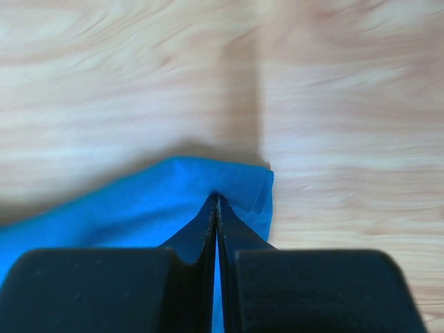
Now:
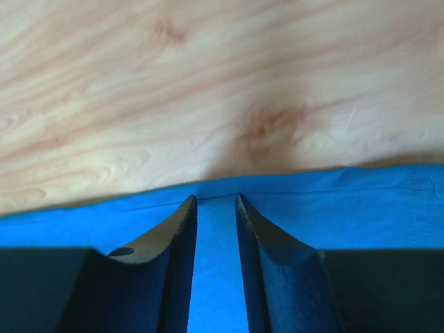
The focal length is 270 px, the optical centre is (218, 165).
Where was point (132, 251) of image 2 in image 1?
on the gripper
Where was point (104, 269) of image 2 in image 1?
on the gripper
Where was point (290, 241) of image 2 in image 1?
on the gripper
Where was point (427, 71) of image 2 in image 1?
out of view
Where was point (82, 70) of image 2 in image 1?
out of view
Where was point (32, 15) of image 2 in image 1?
out of view
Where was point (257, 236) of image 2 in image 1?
on the gripper
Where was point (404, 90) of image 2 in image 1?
out of view
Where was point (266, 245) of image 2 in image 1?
on the gripper
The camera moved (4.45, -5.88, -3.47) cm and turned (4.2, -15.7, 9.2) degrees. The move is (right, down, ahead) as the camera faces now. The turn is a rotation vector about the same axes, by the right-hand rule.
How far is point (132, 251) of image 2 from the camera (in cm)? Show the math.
Match in image 1: it moves with the camera, so can't triangulate
Estimated depth ≈ 7.4 cm
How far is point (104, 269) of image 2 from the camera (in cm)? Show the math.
Match in image 1: it moves with the camera, so can't triangulate
Estimated depth ≈ 3.7 cm
